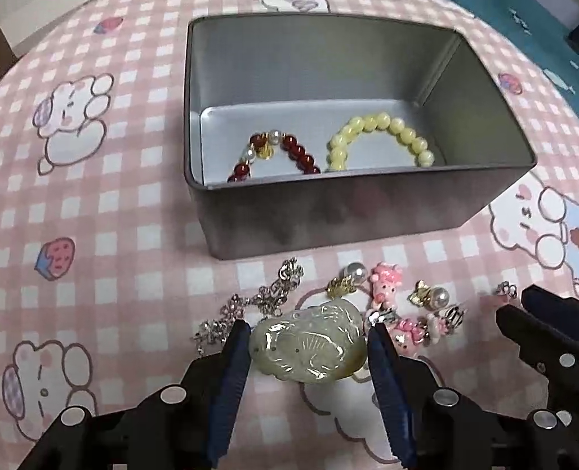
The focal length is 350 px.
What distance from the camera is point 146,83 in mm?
198

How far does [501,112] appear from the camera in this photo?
0.137 meters

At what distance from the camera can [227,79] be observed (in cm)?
17.2

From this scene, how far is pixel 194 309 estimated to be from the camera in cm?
15.1

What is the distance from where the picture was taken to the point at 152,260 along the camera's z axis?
0.515 ft

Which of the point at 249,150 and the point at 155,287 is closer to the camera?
the point at 155,287

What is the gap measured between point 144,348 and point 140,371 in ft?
0.035

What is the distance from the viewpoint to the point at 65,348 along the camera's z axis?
136 mm

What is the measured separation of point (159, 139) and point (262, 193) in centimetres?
10.8

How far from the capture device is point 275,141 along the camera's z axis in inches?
7.24

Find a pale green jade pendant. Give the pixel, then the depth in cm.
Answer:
(306, 352), 12.4 cm

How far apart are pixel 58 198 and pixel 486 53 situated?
365mm

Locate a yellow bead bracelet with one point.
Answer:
(382, 141)

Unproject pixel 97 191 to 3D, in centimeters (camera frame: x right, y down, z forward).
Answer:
(-10.5, -2.4, 16.7)

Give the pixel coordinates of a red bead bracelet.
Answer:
(278, 155)

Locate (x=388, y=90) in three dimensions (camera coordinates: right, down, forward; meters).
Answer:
(0.061, -0.092, 0.200)

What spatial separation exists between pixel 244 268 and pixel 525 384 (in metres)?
0.170

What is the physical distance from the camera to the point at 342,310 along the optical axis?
13.2 centimetres

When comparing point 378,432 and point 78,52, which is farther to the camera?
point 78,52

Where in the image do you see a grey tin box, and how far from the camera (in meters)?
[354,225], 0.148 meters

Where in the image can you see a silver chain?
(259, 300)

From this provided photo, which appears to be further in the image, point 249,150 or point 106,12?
point 106,12
